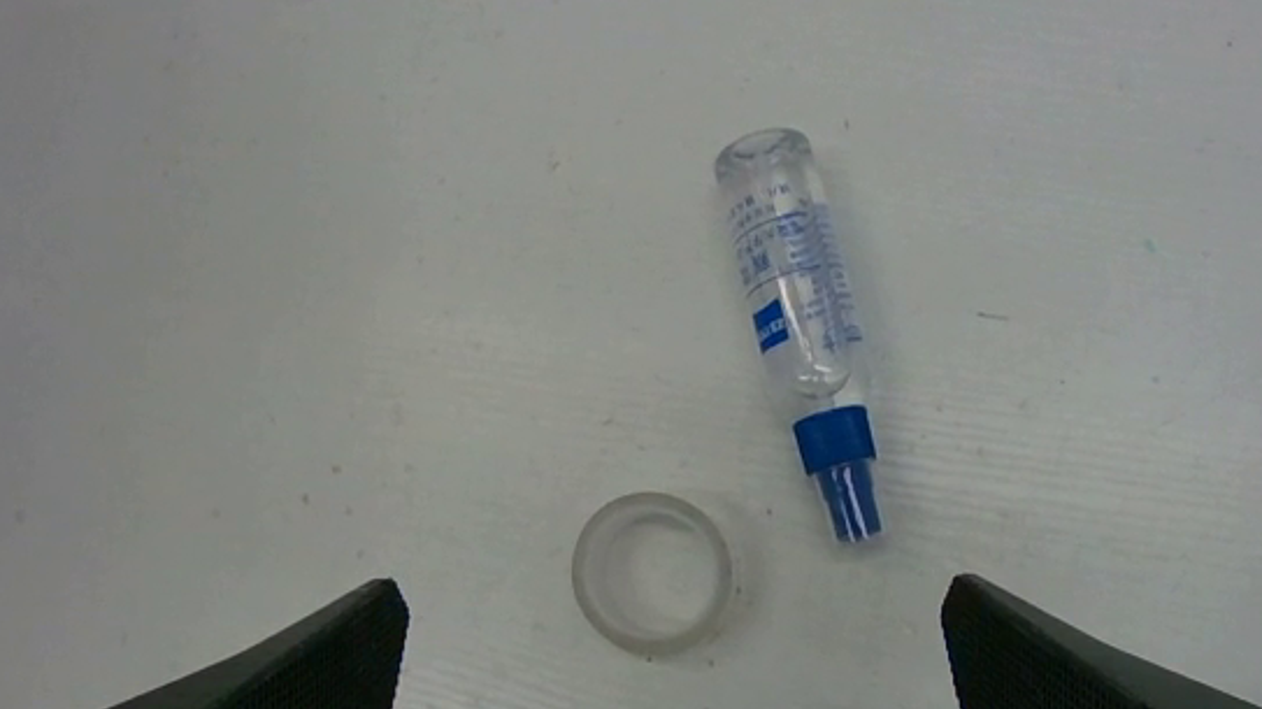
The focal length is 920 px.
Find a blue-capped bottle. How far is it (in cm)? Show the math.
Position in the image: (796, 289)
Edge pixels: (754, 133), (863, 537)
Size in the image = √((863 − 754)² + (537 − 133)²) = 418 px
True size ≈ 12.9 cm
Distance from the camera = focal length × true size ÷ size in the image = 920 × 12.9 ÷ 418 = 28.4 cm
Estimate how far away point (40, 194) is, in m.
0.37
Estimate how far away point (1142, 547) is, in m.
0.27
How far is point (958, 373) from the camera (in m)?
0.29
